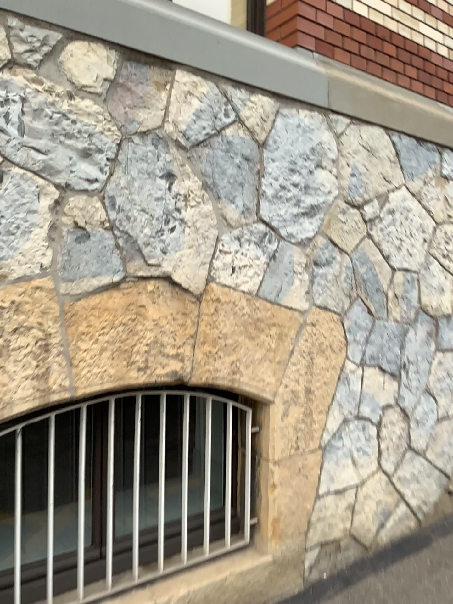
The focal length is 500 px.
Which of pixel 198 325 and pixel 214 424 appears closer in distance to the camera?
pixel 198 325

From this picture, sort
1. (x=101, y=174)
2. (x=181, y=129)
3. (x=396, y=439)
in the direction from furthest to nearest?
(x=396, y=439) > (x=181, y=129) > (x=101, y=174)

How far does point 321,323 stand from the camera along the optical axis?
2.31 meters

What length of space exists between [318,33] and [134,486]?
2.23 meters

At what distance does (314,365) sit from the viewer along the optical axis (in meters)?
2.30

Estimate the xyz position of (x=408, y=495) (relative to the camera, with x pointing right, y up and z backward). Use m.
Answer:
(1.00, -1.10, -2.76)

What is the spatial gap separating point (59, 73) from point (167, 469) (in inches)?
66.7

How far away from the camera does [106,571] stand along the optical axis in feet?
6.18

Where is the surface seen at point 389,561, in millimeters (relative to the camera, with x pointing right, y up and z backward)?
(837, -1360, -2562)

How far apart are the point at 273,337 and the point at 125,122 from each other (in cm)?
104

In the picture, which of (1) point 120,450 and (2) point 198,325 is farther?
(1) point 120,450

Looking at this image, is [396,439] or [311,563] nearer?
[311,563]

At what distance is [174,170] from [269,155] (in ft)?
1.56

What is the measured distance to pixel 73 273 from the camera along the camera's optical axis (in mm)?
1654

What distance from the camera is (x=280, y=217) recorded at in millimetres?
2170

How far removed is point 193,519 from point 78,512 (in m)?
0.56

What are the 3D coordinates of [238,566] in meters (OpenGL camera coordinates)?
(0.05, -1.14, -2.12)

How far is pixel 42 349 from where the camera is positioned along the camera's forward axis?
5.24ft

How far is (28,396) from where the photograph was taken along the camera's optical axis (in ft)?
5.22

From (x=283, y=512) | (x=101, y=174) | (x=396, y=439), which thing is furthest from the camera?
(x=396, y=439)

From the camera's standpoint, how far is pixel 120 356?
176cm

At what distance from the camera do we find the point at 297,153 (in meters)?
2.23

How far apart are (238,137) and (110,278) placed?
803mm
